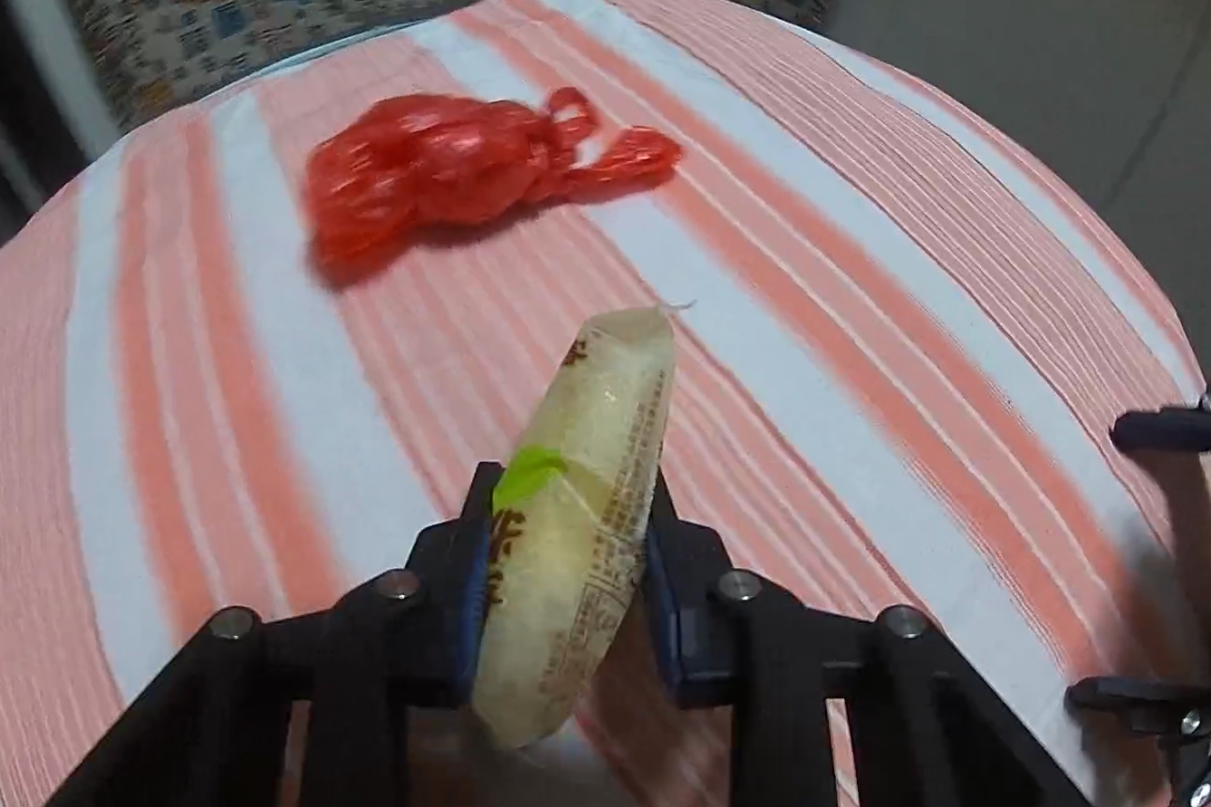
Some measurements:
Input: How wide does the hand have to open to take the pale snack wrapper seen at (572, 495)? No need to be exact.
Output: Approx. 28 millimeters.
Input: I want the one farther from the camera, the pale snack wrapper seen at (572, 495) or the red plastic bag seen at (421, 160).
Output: The red plastic bag.
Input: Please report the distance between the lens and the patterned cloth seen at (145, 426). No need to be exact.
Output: Approx. 128 millimeters.
